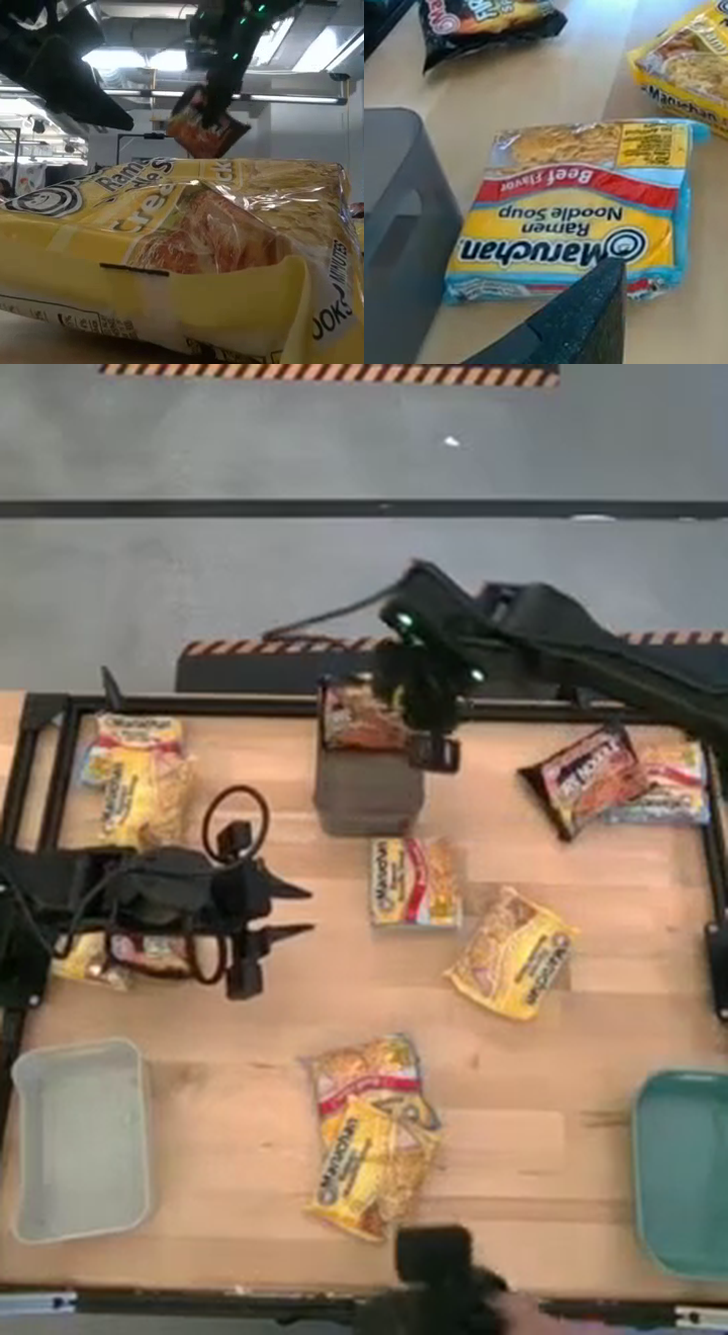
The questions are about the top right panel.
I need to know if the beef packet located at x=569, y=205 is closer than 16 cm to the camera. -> no
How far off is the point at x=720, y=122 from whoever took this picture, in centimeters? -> 31.3 cm
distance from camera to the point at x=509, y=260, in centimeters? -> 27.4 cm
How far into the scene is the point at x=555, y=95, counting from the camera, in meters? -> 0.404 m
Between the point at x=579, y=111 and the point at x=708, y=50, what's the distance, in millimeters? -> 103 mm
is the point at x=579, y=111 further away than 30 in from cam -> no
